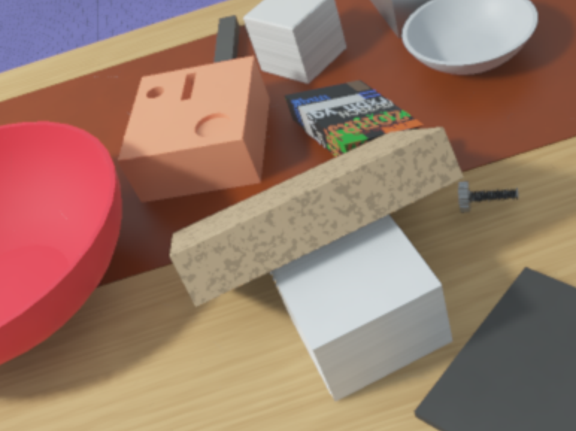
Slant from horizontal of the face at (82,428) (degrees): 0
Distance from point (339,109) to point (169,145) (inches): 4.8
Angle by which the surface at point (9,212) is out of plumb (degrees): 54
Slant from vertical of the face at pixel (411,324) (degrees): 0
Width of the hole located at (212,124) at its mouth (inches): 1.0
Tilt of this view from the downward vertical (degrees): 48
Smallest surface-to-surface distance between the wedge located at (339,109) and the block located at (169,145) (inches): 0.8
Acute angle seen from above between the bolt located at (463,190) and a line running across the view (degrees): 11
